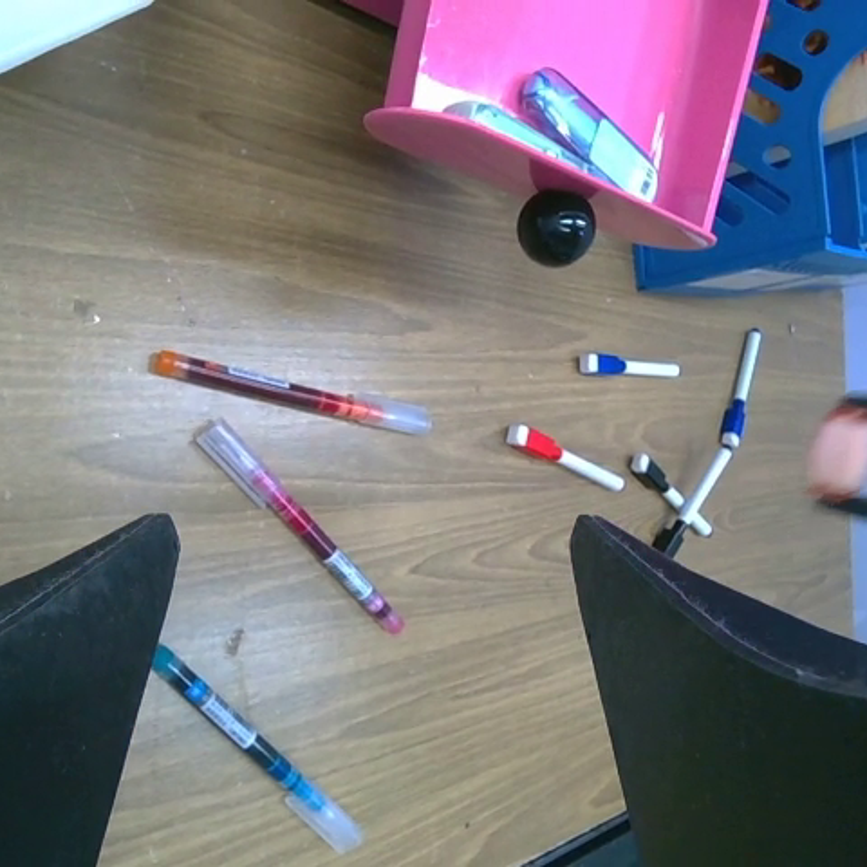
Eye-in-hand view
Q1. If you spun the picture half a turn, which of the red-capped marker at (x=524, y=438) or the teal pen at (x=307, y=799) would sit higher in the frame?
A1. the teal pen

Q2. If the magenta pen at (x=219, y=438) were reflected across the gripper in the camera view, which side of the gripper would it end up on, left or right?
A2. right

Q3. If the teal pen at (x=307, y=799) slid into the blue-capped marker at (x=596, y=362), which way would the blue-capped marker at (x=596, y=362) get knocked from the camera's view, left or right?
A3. right

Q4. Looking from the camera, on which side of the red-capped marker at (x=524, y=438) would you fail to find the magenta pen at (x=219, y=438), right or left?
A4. right

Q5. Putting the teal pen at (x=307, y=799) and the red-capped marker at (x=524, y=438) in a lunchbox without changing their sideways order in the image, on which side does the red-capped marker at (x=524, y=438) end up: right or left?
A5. right

